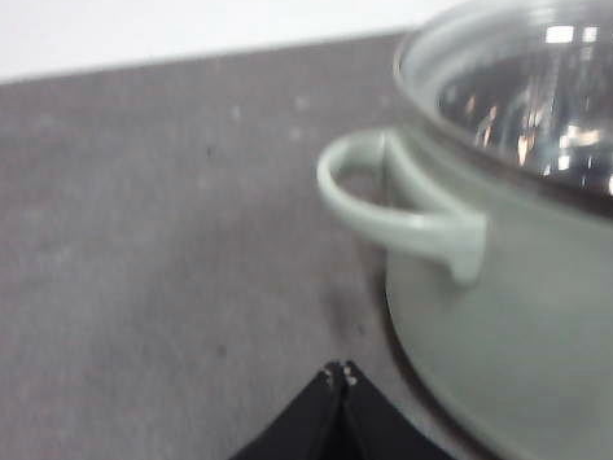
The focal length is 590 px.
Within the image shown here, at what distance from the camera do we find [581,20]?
11.76 inches

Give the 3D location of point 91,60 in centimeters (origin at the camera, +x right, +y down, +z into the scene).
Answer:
(-26.1, -20.6, 75.0)

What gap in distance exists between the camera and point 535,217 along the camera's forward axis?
15.4 cm

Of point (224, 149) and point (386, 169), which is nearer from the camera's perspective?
point (386, 169)

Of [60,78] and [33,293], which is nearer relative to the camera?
[33,293]

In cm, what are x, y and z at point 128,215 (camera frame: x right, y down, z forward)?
(-12.7, -1.0, 43.3)

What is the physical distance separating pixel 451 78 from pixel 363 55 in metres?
0.46

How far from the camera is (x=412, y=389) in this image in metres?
0.27

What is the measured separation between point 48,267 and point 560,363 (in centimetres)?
32.4

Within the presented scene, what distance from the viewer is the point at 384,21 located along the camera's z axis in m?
0.80

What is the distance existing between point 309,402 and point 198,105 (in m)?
0.53

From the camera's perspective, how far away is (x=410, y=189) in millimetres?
200

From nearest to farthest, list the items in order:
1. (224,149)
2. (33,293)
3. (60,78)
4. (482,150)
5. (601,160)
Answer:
(482,150) → (601,160) → (33,293) → (224,149) → (60,78)

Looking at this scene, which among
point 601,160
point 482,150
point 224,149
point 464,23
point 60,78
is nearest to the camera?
point 482,150

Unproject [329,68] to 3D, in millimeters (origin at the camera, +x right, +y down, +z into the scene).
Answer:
(27, -182, 673)

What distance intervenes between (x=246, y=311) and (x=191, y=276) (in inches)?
2.06

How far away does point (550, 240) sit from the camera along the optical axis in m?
0.15

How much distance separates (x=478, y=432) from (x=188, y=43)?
664 millimetres

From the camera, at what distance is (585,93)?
0.32 meters

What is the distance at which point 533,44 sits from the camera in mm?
297

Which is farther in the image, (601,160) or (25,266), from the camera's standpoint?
(25,266)

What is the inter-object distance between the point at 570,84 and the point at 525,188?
0.630 ft

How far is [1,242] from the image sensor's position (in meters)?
0.42
